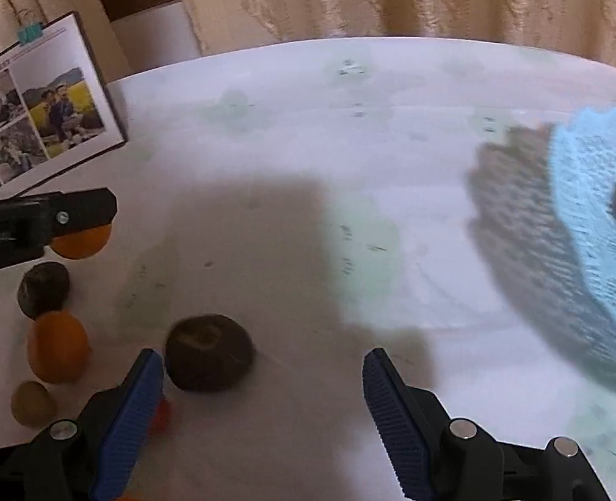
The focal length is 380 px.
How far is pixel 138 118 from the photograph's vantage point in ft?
1.109

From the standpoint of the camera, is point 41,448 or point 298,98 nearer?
point 41,448

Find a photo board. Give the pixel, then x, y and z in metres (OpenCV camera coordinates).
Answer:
[14,129], at (-0.279, -0.122, 0.268)

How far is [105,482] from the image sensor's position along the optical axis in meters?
0.058

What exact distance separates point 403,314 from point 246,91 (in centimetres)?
25.7

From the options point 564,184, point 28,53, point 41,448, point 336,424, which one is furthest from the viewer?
point 28,53

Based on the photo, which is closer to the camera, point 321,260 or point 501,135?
point 321,260

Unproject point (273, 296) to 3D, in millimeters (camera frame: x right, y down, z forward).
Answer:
(-17, 23, 190)

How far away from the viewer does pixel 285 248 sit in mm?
209

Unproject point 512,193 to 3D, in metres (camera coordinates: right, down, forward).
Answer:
(0.130, -0.036, 0.211)

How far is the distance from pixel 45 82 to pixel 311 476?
368mm

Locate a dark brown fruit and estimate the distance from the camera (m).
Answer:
(210, 354), 0.152 m

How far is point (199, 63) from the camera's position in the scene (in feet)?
1.131

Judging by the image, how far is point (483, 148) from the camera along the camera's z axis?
0.240 metres

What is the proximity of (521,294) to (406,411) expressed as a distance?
0.404 feet

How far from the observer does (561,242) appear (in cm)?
18.5

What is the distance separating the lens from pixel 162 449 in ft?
0.476

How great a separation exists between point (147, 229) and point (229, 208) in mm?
58

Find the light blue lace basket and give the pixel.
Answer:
(587, 178)

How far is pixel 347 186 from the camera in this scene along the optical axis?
232 mm
